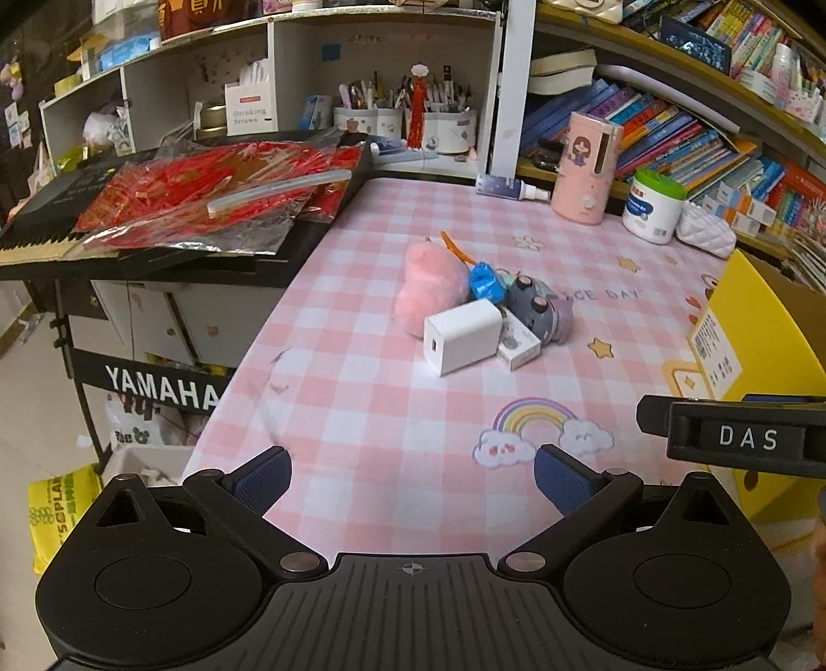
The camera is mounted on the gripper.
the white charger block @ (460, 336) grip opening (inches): 2.4
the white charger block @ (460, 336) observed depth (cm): 26.8
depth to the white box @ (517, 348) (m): 0.292
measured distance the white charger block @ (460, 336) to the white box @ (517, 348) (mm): 54
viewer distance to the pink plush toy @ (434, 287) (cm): 29.5
